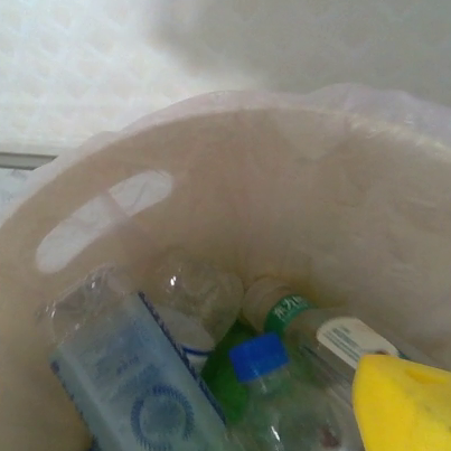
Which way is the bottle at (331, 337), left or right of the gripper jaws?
Right
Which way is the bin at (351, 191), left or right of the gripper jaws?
Right
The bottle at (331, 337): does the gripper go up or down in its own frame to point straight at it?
Down
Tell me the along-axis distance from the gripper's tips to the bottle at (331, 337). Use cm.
~13.2 centimeters
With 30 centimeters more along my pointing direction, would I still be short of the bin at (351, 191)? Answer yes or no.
No
